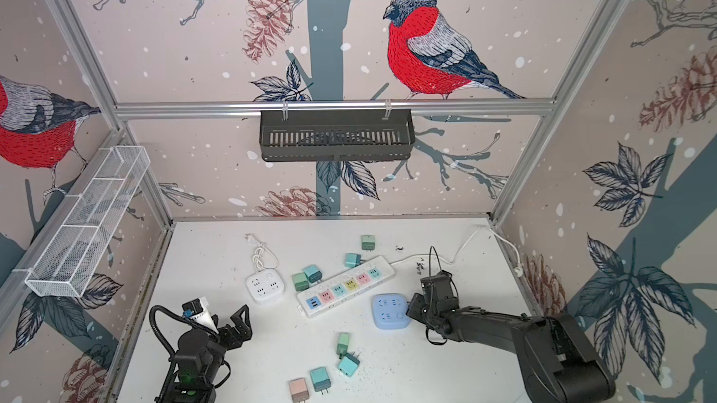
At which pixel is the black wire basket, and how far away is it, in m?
(297, 137), 1.079 m
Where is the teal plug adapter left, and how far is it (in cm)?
(313, 275), 105.1 cm
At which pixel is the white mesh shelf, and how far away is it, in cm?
(55, 273), 70.1 cm
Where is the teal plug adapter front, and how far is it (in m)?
(322, 382), 0.846 m
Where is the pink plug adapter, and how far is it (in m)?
(299, 392), 0.833 m
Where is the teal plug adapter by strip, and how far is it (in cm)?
(351, 260), 109.0 cm
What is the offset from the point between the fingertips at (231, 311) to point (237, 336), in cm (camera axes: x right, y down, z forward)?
3.4, 3.9, -8.3
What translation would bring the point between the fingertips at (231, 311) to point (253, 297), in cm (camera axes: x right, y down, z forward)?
2.9, -1.6, 14.5
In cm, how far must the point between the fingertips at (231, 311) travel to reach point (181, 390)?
23.6
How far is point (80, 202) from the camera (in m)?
0.78
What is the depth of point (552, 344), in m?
0.53
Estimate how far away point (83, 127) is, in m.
0.86
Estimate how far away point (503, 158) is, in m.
1.09
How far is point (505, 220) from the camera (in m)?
1.24
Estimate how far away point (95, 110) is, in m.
0.91
